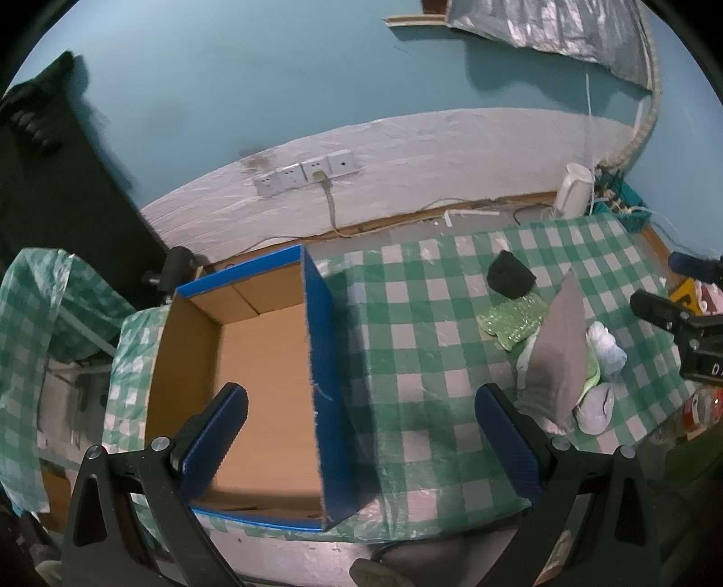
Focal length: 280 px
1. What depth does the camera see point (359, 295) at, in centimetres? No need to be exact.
About 39 cm from the camera.
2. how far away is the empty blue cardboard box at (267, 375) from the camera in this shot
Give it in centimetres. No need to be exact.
It's about 37 cm away.
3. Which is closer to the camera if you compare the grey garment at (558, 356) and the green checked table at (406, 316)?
The closer one is the grey garment.
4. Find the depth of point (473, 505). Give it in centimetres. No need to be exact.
22 cm or so.
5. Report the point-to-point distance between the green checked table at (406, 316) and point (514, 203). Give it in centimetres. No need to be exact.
Roughly 93 cm in a straight line.
